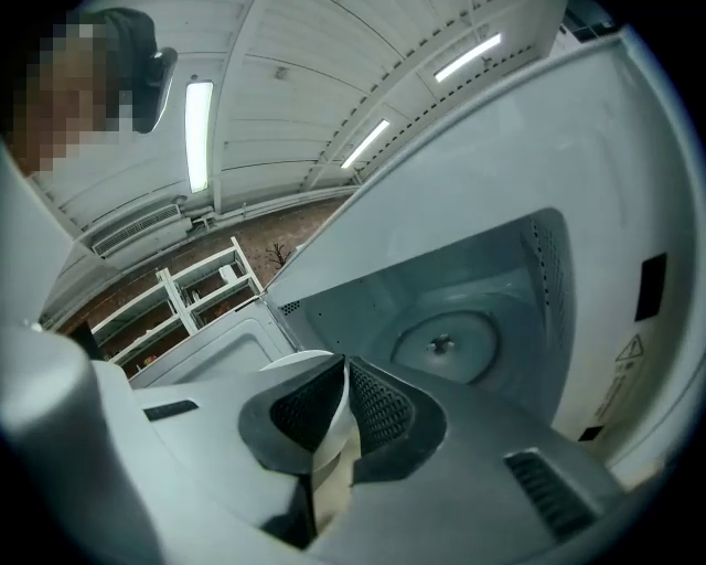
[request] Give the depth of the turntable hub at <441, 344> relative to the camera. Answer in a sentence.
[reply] Judging by eye, the turntable hub at <441, 344> is 0.24 m from the camera.
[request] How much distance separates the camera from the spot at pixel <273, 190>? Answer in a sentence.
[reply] The spot at pixel <273, 190> sits 3.01 m from the camera.
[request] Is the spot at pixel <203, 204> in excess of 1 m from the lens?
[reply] Yes
